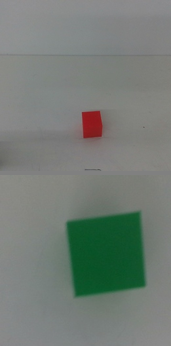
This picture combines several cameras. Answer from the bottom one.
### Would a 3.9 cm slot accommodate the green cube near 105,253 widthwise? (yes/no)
No.

